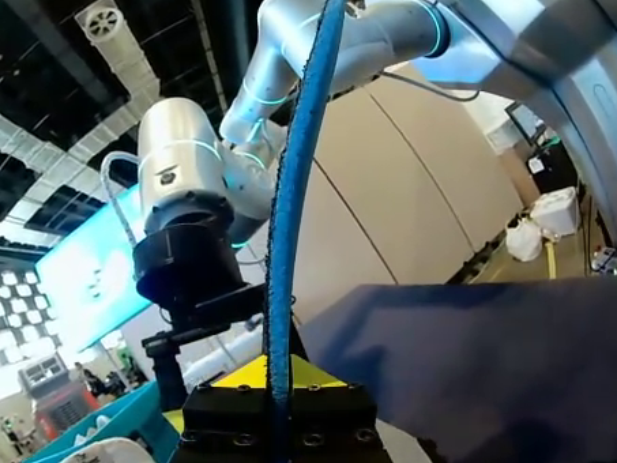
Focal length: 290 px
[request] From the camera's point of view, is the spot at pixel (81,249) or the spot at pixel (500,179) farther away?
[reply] The spot at pixel (500,179).
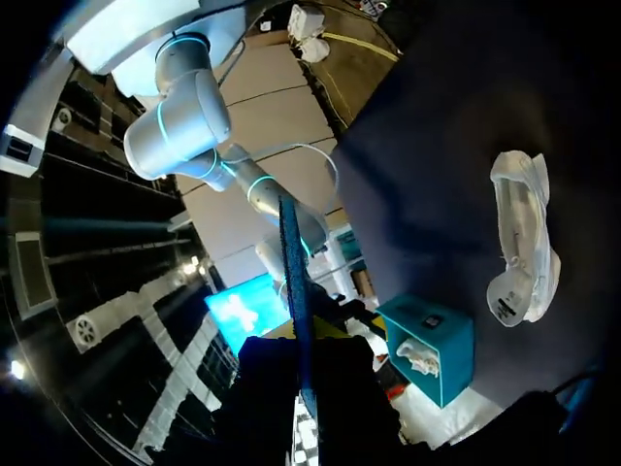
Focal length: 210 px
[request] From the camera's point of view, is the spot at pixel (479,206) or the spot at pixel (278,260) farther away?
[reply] The spot at pixel (278,260).
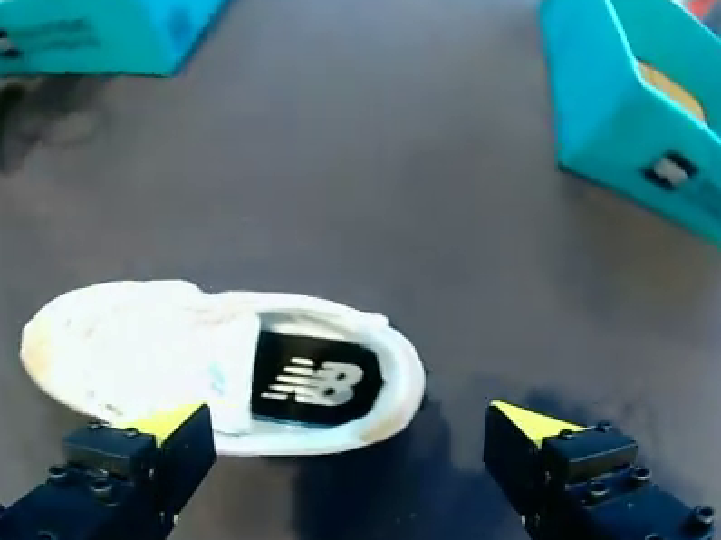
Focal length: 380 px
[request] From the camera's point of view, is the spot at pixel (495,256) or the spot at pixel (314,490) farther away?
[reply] The spot at pixel (495,256).
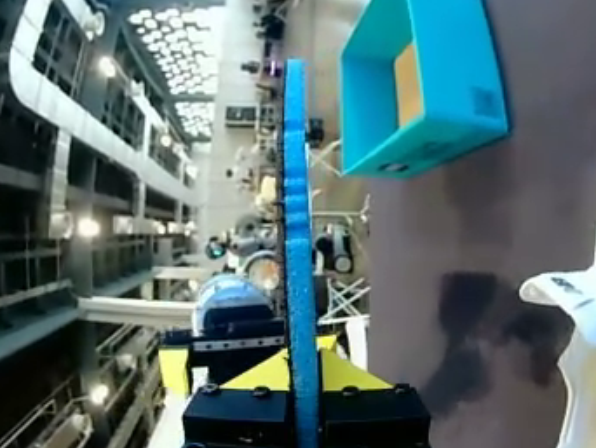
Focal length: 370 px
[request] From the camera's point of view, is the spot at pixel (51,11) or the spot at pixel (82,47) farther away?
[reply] The spot at pixel (82,47).
